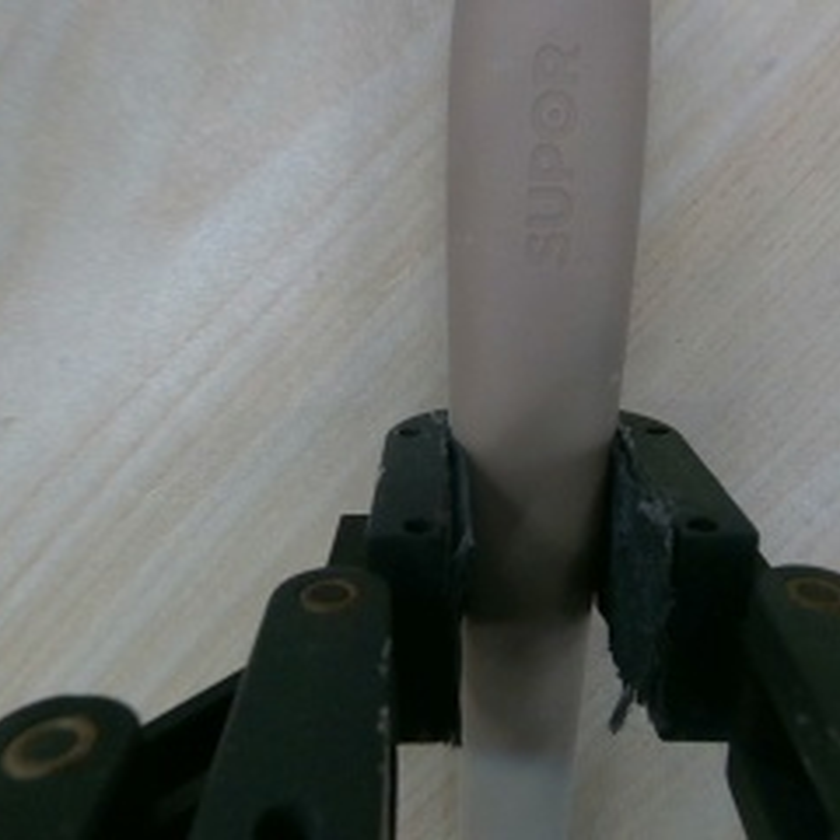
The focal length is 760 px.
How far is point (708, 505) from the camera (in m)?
0.08
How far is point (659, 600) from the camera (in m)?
0.07
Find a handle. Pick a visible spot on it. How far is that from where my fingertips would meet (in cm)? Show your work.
Where the fingertips would meet: at (534, 463), depth ≈ 11.2 cm
Handle: at (537, 264), depth ≈ 7.9 cm
Forward = object depth − fingertip depth = 7.9 − 11.2 = -3.3 cm
Right of the fingertips ≈ -0.3 cm
Down from the fingertips ≈ -2.3 cm
Total distance = √(forward² + right² + down²) = √((-3.3)² + (-0.3)² + (-2.3)²) = 4.0 cm
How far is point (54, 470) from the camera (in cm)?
11.8
